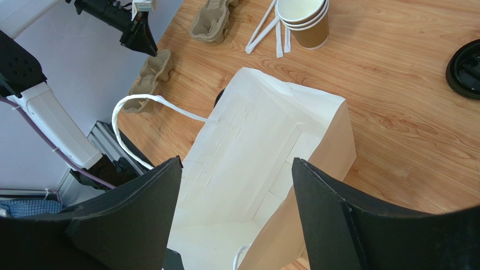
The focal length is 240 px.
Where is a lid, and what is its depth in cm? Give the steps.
Location: (464, 65)
Endpoints: (462, 46), (462, 95)
Apparent span = 95 - 46 = 49 px
True span: about 7.4 cm
Distance = focal length * true span / apparent span = 240 * 7.4 / 49 = 36.2 cm
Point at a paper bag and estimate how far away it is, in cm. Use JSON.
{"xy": [277, 121], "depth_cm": 37.6}
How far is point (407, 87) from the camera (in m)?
0.416
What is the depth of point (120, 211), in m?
0.073
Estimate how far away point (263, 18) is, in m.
0.595
